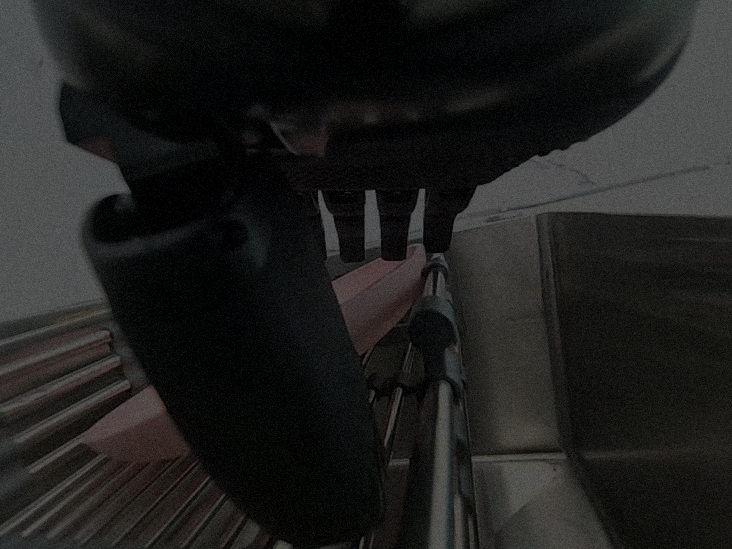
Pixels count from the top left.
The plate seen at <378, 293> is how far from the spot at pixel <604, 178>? about 316 millimetres
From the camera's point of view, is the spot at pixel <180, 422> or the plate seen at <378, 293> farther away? the plate seen at <378, 293>
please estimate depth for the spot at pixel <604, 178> about 340 millimetres
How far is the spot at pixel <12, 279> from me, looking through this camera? about 549 millimetres
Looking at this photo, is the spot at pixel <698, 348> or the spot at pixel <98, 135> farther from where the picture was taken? the spot at pixel <698, 348>
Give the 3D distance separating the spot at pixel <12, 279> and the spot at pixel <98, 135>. about 741 millimetres
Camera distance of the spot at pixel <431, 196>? about 128 millimetres
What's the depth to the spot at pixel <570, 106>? about 52 millimetres
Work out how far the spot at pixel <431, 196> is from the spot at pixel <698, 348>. about 133 millimetres
